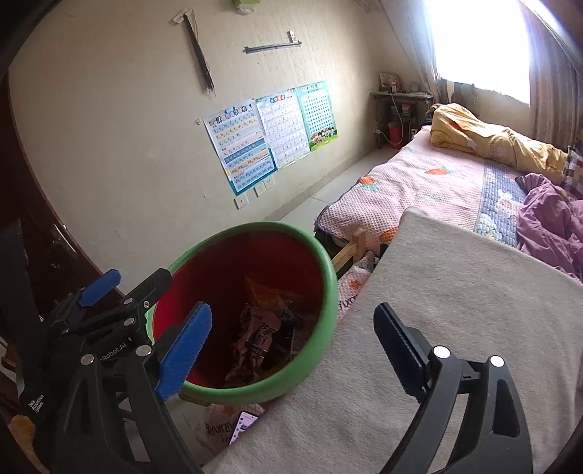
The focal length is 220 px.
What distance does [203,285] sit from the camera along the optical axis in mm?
332

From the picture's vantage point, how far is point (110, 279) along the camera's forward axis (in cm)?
16.9

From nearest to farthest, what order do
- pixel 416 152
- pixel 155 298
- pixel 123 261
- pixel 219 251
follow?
pixel 155 298 → pixel 219 251 → pixel 123 261 → pixel 416 152

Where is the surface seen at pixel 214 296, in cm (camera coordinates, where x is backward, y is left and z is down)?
(-35.4, 13.2, 8.6)

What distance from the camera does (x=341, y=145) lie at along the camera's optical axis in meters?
1.959

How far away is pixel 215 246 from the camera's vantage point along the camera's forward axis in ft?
1.045

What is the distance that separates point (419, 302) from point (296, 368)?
15.7 centimetres

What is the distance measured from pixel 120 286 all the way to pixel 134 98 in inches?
42.41

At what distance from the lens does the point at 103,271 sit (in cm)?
94.4

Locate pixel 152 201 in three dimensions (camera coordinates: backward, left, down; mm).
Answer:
(-1049, 781, -251)

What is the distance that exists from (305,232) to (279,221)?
4.977 ft

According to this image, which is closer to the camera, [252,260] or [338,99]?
[252,260]

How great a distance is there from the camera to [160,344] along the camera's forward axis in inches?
2.78

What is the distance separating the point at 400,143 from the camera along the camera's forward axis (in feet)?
7.223

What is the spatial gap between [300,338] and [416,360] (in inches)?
10.15

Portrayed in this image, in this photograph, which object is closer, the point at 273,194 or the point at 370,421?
the point at 370,421

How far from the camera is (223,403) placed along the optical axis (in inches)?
6.03

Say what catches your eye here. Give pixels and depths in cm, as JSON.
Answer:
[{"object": "bin", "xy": [328, 292], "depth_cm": 21.2}]
